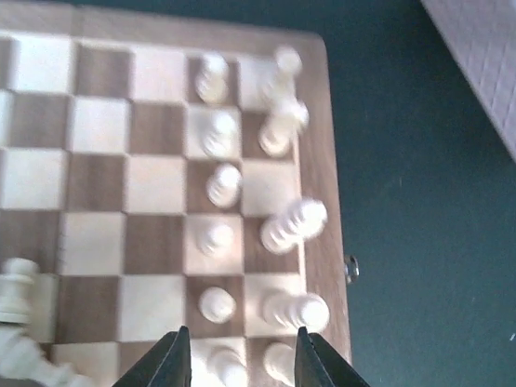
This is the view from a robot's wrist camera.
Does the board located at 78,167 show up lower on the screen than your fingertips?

No.

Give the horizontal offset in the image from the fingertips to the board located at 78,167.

0.083 m left to line up with the board located at 78,167.

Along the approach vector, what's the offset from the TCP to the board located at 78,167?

0.101 m or so.

